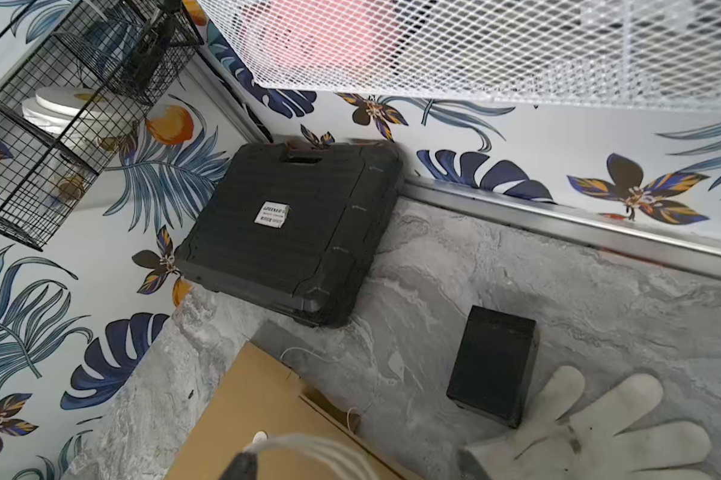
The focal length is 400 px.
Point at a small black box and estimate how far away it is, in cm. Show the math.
Position in the image: (498, 345)
Endpoints: (481, 414), (509, 314)
Apparent size = √((509 - 481)² + (414 - 314)²) = 104 px
True size ≈ 10.3 cm
Distance = focal length × true size / apparent size = 400 × 10.3 / 104 = 39.6 cm
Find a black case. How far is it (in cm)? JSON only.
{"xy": [294, 267], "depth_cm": 58.2}
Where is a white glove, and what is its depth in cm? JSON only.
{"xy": [578, 475], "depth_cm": 38.0}
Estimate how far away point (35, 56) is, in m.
0.56
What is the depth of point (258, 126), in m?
0.89
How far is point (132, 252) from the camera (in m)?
0.76
